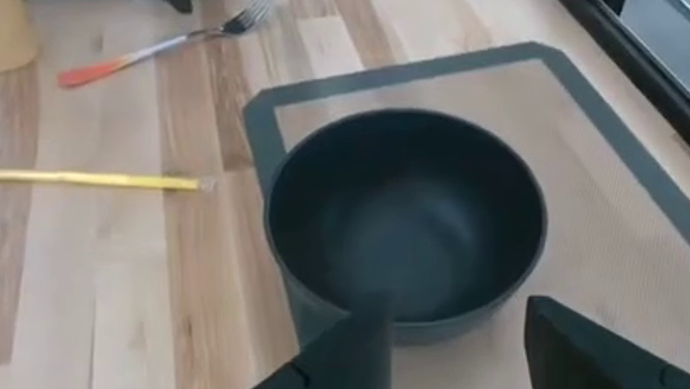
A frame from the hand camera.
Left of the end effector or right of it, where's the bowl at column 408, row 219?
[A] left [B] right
A

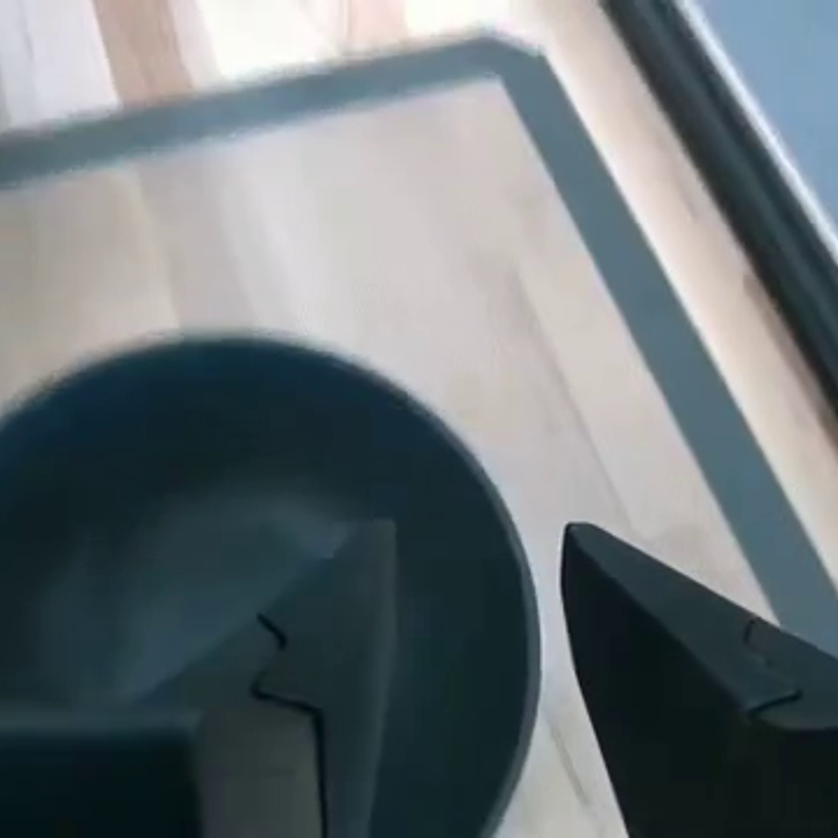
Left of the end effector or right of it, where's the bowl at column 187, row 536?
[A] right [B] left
B

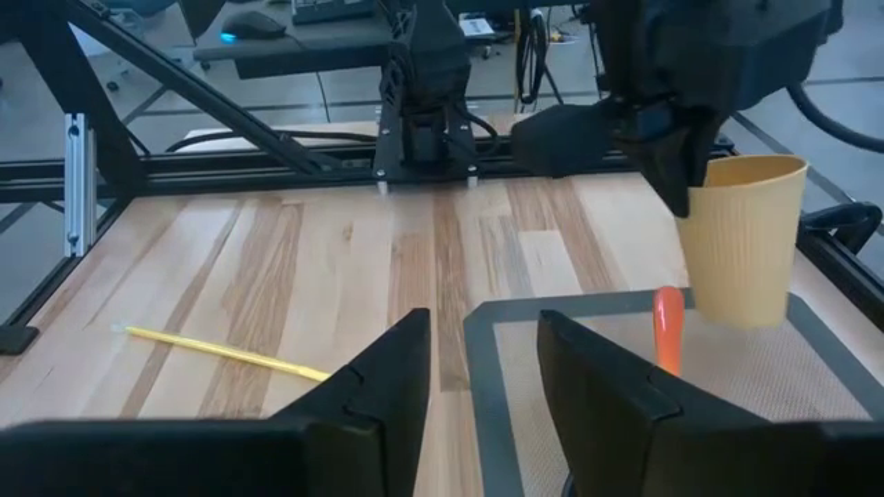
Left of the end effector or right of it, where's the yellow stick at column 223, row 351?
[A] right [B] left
B

